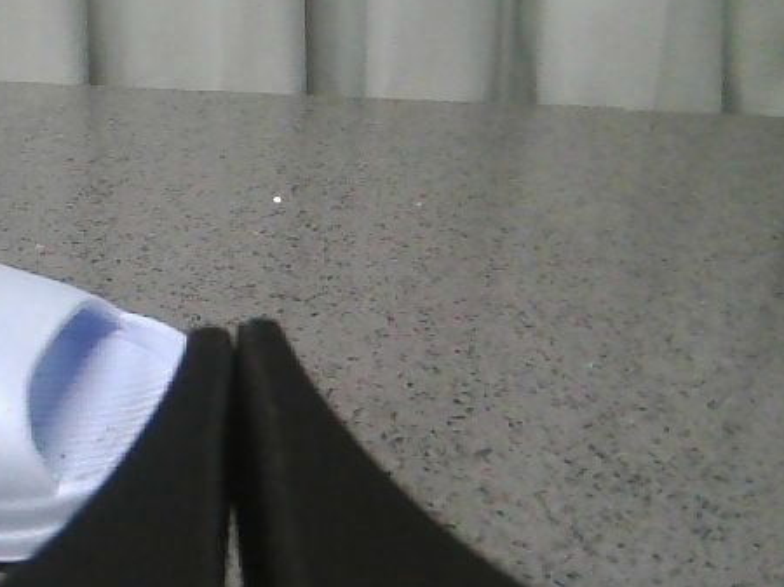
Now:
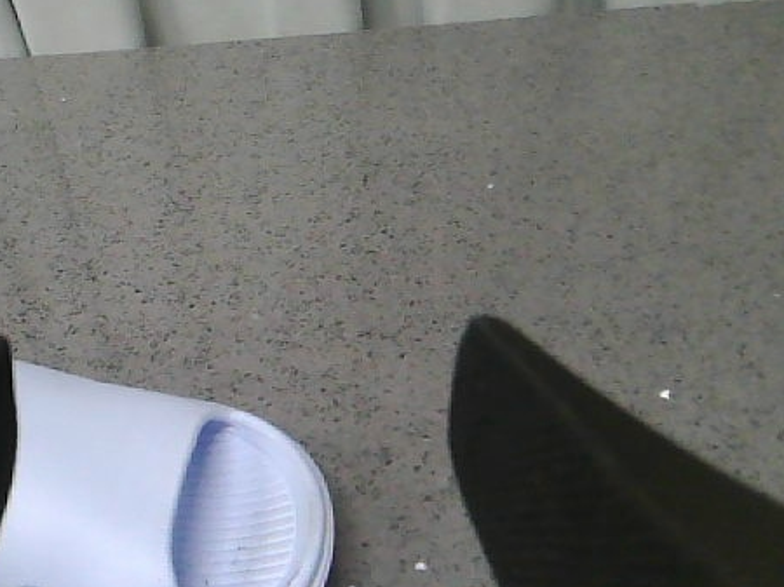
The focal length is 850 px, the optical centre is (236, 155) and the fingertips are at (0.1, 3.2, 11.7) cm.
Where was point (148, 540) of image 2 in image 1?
[4, 385]
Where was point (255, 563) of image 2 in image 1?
[121, 440]
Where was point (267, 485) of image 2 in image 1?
[148, 378]
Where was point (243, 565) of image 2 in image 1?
[108, 441]
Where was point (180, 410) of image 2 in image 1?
[53, 289]
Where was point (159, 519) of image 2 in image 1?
[17, 370]
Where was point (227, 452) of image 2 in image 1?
[113, 353]
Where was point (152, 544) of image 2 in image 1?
[8, 390]
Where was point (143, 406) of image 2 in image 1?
[12, 280]
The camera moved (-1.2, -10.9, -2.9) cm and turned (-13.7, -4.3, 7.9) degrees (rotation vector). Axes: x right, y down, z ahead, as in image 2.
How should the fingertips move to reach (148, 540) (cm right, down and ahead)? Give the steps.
In image 1: (4, 385)
Lens distortion: small
With the camera's turn undone = (4, 385) rotated by (13.7, 4.3, -7.9) degrees = (97, 199)
Disparity in y = 199 - 540 = -341 px
Pixels from centre = 199 - 155 = 44 px
Depth = (focal length × move down - pixels from centre × move ahead) / disparity = (850 × (-10.9) - 44 × (-2.9)) / (-341) = (-9265 - (-127.6)) / (-341) = -9137.4 / (-341) = 26.8 cm
Right of the camera ≈ -2.7 cm
Down from the camera ≈ 12.0 cm
Offset = (right, down, depth) - fingertips = (-2.7, 12.0, 26.8) - (0.1, 3.2, 11.7) = (-2.8, 8.8, 15.1) cm
Would the fingertips close on that exact spot? no
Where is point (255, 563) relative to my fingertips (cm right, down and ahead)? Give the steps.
In image 1: (121, 440)
Lens distortion: small
With the camera's turn undone = (121, 440) rotated by (13.7, 4.3, -7.9) degrees = (214, 234)
Disparity in y = 234 - 563 = -329 px
Pixels from centre = 234 - 155 = 79 px
Depth = (focal length × move down - pixels from centre × move ahead) / disparity = (850 × (-10.9) - 79 × (-2.9)) / (-329) = (-9265 - (-229.1)) / (-329) = -9035.9 / (-329) = 27.5 cm
Right of the camera ≈ 0.6 cm
Down from the camera ≈ 13.0 cm
Offset = (right, down, depth) - fingertips = (0.6, 13.0, 27.5) - (0.1, 3.2, 11.7) = (0.5, 9.8, 15.8) cm
Would the fingertips close on that exact spot? no
